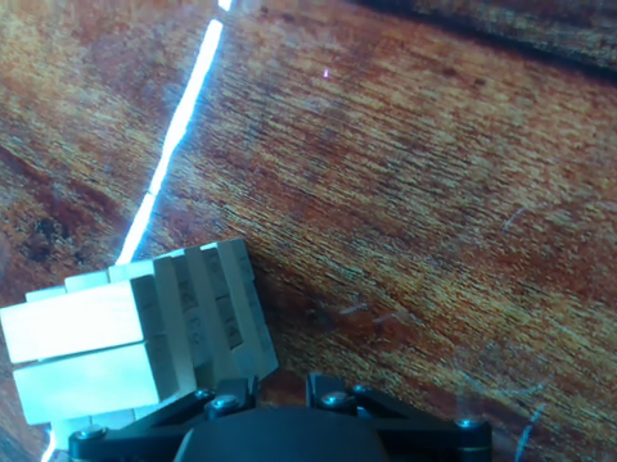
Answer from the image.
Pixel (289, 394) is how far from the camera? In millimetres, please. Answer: It's 325 millimetres away.
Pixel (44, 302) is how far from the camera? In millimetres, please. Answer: It's 250 millimetres away.
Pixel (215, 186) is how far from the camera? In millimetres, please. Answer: It's 330 millimetres away.
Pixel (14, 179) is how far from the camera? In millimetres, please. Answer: It's 388 millimetres away.
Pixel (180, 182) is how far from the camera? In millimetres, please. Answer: It's 339 millimetres away.
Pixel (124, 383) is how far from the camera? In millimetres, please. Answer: It's 238 millimetres away.
